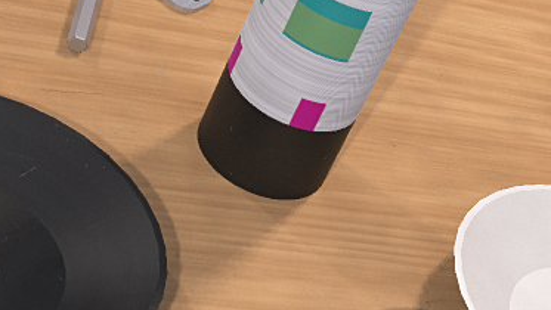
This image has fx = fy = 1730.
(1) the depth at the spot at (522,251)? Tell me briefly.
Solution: The depth is 75.9 cm.
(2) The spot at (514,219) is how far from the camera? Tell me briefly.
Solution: Approximately 76.2 cm.
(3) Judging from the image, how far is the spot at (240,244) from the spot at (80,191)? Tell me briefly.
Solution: Around 7.2 cm, point to point.
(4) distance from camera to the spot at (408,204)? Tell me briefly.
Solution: 77.0 cm, roughly.
